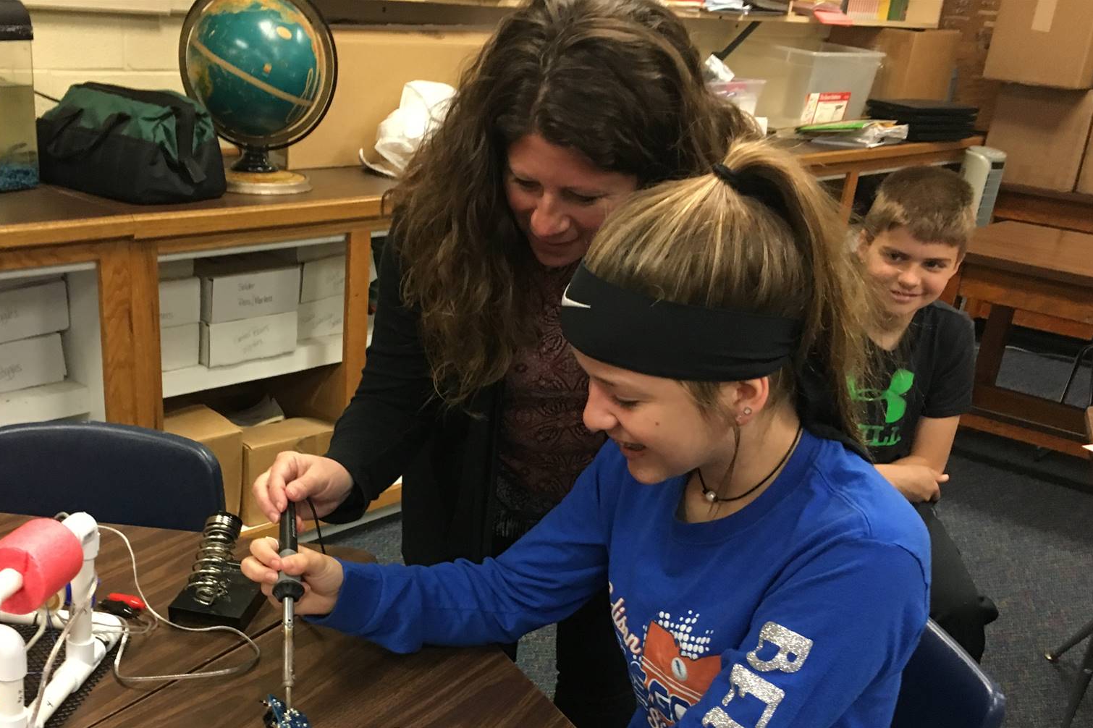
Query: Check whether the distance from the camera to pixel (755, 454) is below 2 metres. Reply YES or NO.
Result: YES
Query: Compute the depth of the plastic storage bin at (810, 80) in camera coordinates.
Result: 4.29 metres
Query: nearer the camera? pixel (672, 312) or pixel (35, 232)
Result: pixel (672, 312)
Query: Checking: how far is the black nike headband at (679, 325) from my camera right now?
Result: 1.42 metres
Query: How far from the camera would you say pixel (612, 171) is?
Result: 1.62 metres
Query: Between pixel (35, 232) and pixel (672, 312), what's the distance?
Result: 1.19 metres
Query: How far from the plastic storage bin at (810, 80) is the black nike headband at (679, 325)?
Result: 3.15 metres
